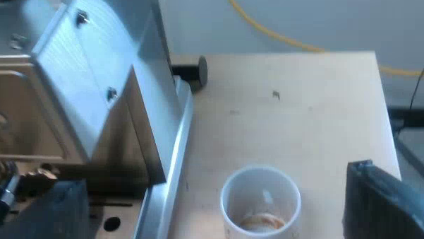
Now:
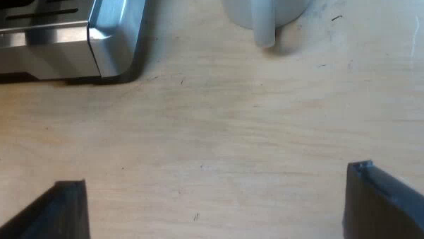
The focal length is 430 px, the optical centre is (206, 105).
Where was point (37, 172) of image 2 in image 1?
out of view
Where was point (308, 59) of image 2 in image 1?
out of view
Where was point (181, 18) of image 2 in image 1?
out of view
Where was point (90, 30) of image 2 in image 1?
out of view
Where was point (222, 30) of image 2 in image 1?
out of view
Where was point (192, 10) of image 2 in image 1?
out of view
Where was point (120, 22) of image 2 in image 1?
out of view
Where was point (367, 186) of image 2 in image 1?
on the gripper
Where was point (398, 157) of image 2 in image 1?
out of view
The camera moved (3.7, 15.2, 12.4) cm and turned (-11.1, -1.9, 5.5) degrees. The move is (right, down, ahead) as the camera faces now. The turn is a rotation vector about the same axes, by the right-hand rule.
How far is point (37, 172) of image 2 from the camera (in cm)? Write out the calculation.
In image 1: out of view, so can't triangulate
Depth by eye ≈ 33.8 cm
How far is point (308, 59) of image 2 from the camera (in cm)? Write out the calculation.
In image 1: out of view, so can't triangulate
Depth by eye ≈ 34.4 cm
